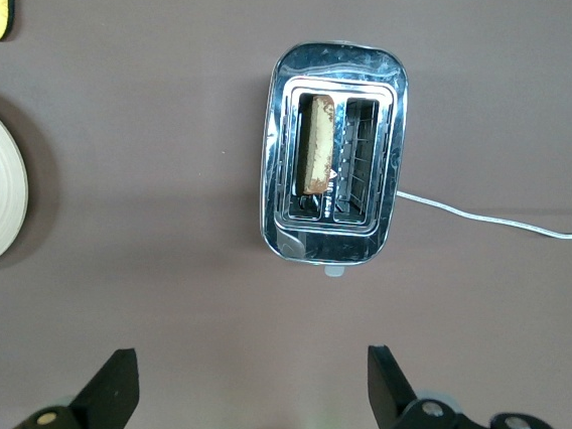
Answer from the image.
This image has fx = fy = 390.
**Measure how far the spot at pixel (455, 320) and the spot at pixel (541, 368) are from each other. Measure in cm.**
Roughly 18.2 centimetres.

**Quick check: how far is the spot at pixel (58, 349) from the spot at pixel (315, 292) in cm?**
46.0 centimetres or so.

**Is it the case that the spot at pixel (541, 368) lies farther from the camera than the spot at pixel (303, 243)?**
yes

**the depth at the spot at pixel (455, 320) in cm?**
The depth is 66.8 centimetres.

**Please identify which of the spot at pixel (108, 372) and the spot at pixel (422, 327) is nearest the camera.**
That's the spot at pixel (108, 372).

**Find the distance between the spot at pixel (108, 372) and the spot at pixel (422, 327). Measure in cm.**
63.1 centimetres or so.

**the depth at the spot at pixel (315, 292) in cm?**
Around 65.6 centimetres.

